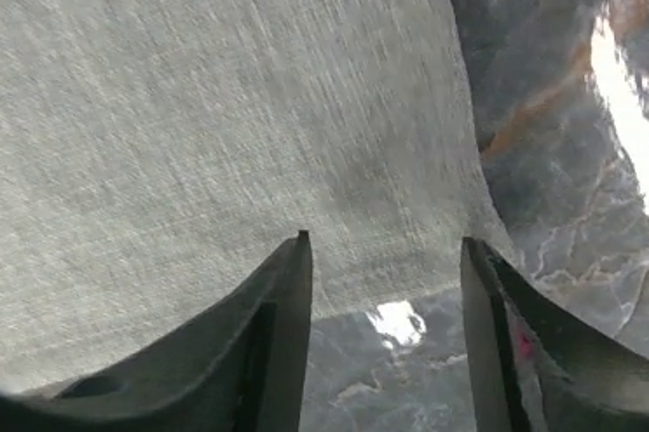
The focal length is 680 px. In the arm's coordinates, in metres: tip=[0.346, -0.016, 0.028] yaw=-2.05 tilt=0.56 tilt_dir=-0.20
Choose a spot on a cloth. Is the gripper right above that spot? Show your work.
Cloth: pixel (150, 46)
Spot straight below the gripper: (399, 219)
Offset right in the picture ≈ -0.059 m
Offset up in the picture ≈ 0.042 m
Picture right, in the arm's axes = (cos(yaw), sin(yaw)) = (cos(-2.05), sin(-2.05)) = (-0.461, -0.887)
Picture up, in the arm's axes = (-sin(yaw), cos(yaw)) = (0.887, -0.461)
Move = offset right × picture right + offset up × picture up = -0.059 × (-0.461, -0.887) + 0.042 × (0.887, -0.461) = (0.064, 0.033) m
Target = tip + move = (0.346, -0.016) + (0.064, 0.033) = (0.410, 0.017) m
Length of the move = √(0.064² + 0.033²) = 0.072 m
Lined up (within 0.02 m)? 0.072 ≥ 0.02, so no
